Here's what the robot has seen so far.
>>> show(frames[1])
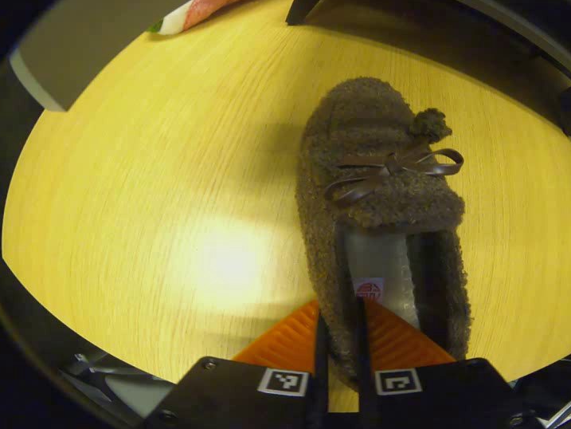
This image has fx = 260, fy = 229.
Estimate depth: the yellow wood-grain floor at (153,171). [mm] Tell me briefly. Roughly 189 millimetres.
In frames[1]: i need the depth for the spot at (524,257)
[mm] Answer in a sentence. It's roughly 159 millimetres from the lens.
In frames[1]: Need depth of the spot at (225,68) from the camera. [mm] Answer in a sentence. The spot at (225,68) sits about 213 millimetres away.
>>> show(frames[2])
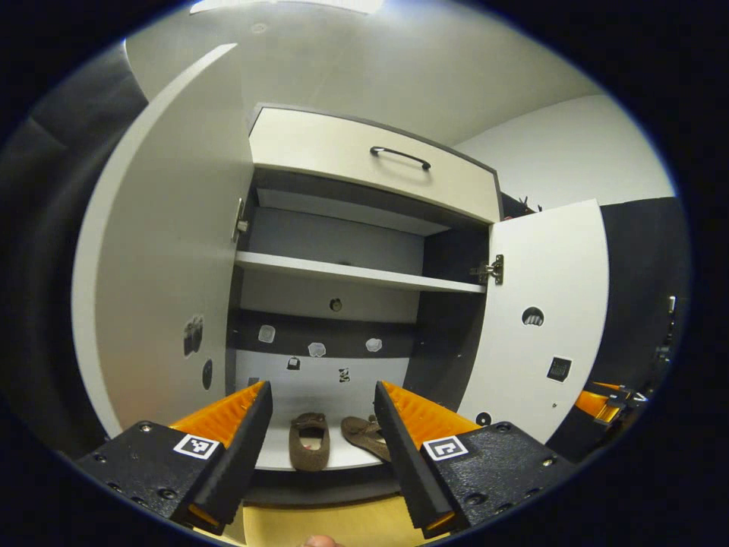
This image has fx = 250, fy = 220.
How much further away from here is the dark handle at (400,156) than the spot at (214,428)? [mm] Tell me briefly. 287 millimetres more distance.
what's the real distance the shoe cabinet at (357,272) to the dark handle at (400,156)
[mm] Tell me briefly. Looks like 230 millimetres.
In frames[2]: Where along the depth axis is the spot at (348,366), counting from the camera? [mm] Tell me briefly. 632 millimetres from the camera.
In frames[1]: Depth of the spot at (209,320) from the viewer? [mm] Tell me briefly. About 162 millimetres.
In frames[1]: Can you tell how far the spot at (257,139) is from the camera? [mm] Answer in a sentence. It's 191 millimetres away.
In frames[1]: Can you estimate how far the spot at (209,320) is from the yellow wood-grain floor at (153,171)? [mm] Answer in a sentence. The distance is about 136 millimetres.
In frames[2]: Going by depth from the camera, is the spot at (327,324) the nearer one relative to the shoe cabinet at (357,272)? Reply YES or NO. NO
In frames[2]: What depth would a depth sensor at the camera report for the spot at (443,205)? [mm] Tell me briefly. Looks like 377 millimetres.
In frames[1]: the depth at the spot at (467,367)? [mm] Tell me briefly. Maybe 59 millimetres.
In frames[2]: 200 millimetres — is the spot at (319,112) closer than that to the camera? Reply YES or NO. NO
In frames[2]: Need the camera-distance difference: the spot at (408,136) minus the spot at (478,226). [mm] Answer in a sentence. Depth difference is -64 millimetres.
